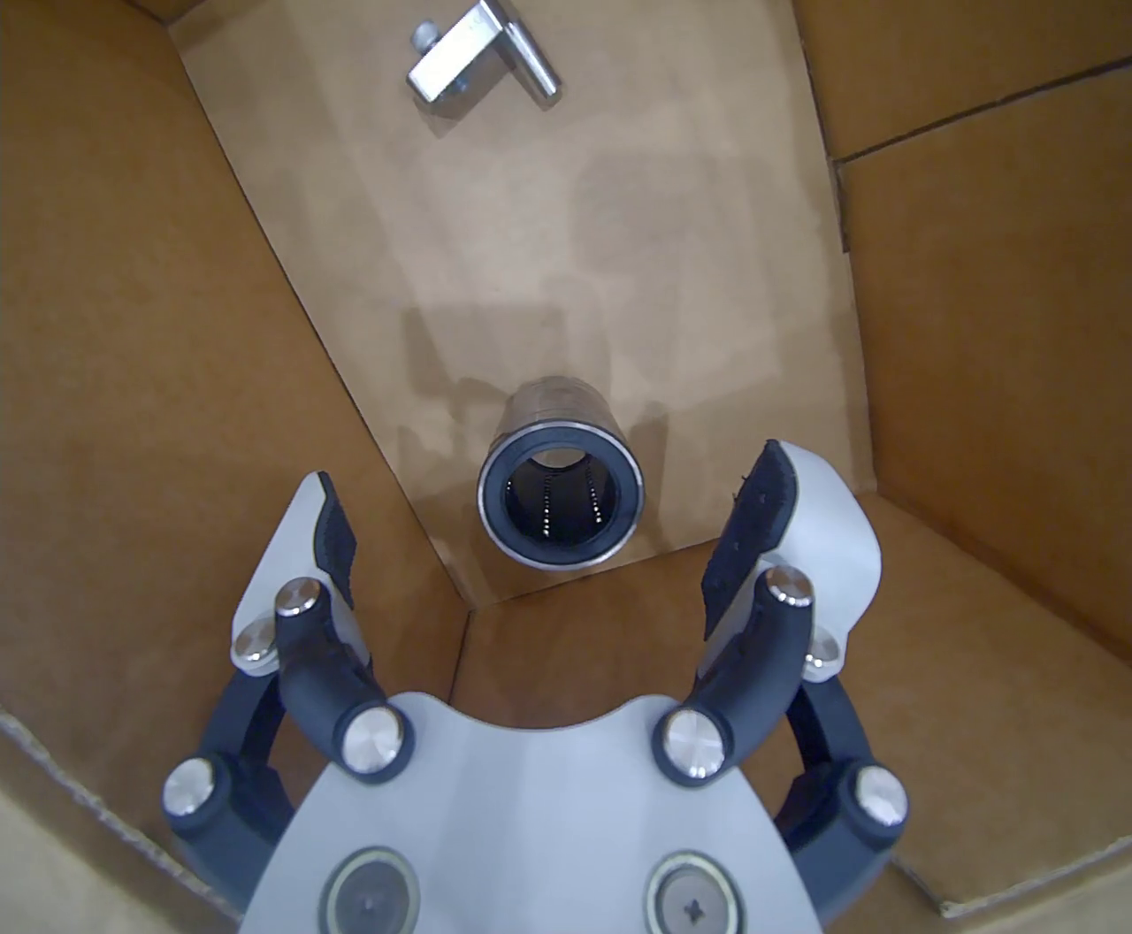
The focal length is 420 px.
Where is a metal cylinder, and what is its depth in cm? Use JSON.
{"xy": [560, 494], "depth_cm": 16.4}
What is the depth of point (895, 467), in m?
0.18
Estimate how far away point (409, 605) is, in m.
0.18
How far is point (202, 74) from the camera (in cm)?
14.0
